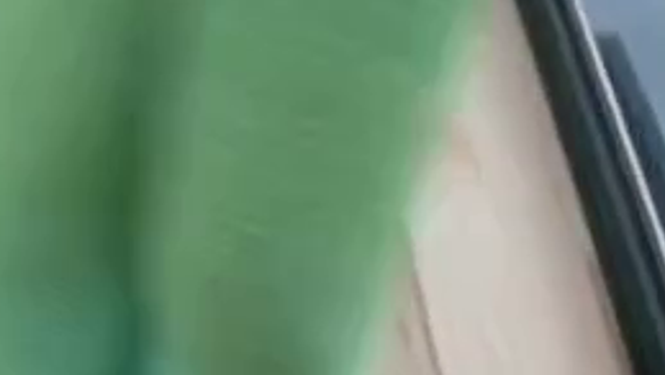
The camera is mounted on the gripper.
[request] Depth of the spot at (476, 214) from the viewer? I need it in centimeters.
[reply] 36.8 centimeters
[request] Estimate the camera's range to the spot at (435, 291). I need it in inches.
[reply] 13.3 inches
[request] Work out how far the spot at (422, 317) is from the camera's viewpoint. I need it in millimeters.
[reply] 329 millimeters
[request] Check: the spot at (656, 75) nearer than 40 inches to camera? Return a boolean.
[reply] False
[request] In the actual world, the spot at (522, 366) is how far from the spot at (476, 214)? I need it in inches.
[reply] 2.8 inches
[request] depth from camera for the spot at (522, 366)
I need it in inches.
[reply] 13.1 inches
